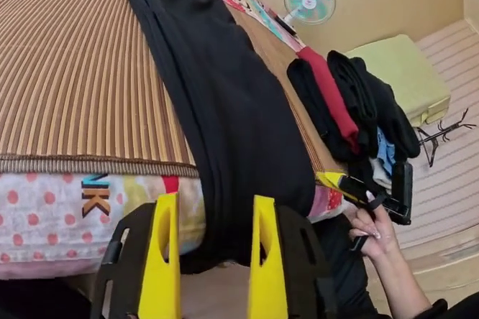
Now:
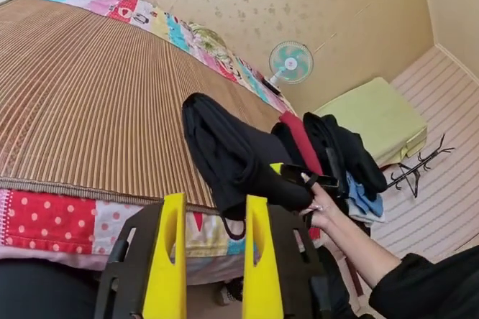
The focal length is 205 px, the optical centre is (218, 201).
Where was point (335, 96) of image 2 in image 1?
[357, 45]
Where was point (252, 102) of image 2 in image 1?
[264, 36]
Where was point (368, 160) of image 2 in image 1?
[403, 118]
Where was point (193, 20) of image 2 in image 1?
out of view
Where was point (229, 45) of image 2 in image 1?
out of view
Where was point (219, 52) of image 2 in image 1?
out of view
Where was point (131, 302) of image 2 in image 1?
on the gripper
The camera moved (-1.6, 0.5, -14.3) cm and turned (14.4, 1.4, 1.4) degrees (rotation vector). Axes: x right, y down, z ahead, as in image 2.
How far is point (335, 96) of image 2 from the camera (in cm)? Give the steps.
Match in image 1: (357, 45)
Lens distortion: too large to triangulate
Depth by eye ≈ 215.6 cm
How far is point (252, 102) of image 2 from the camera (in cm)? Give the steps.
Match in image 1: (264, 36)
Lens distortion: too large to triangulate
Depth by eye ≈ 96.7 cm
